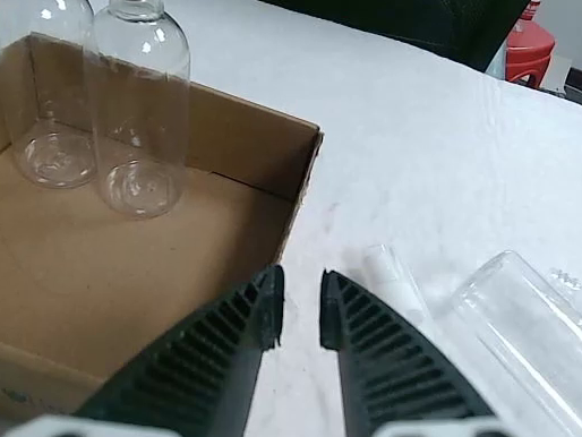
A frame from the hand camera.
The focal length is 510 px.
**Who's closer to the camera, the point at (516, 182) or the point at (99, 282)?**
point at (99, 282)

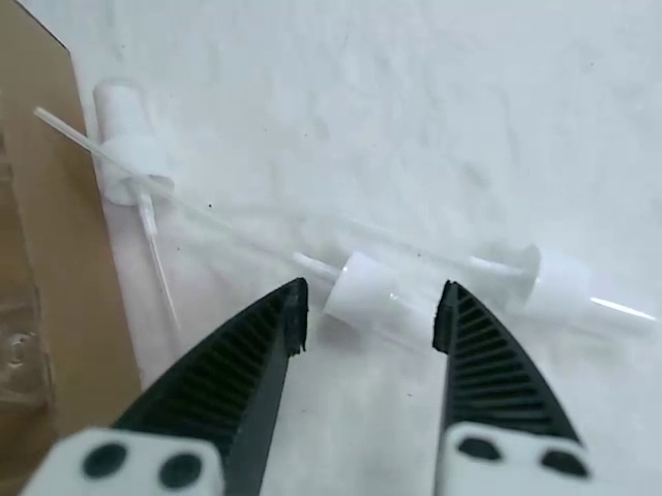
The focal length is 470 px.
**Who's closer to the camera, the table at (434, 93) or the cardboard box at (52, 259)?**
cardboard box

